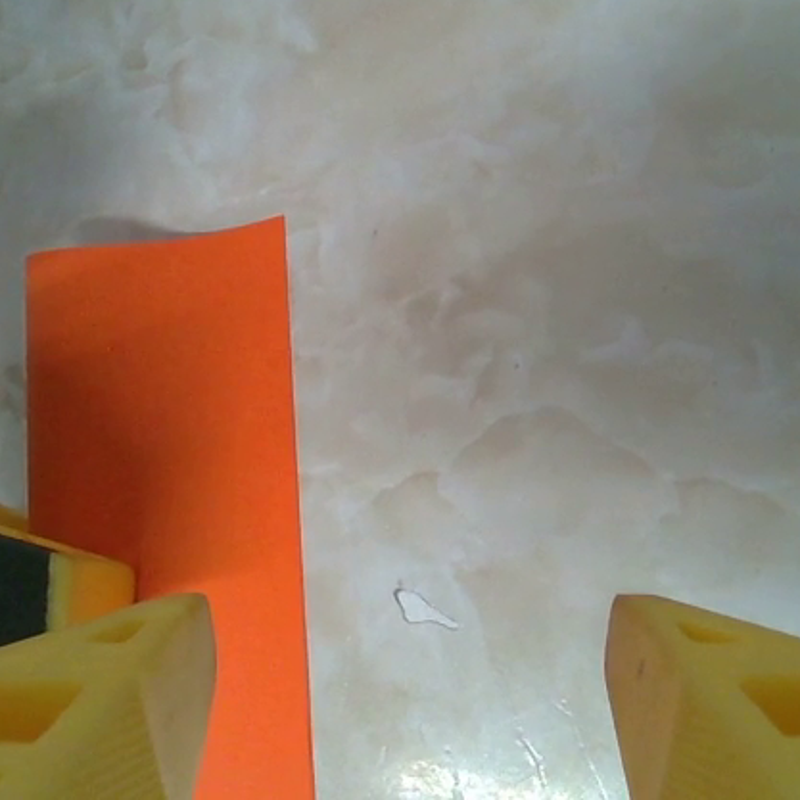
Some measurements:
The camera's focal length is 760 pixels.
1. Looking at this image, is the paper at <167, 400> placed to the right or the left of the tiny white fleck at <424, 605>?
left
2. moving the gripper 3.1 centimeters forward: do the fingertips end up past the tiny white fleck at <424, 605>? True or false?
False
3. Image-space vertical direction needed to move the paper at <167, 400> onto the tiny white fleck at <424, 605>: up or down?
down
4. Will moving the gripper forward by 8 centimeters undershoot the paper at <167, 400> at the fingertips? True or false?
True
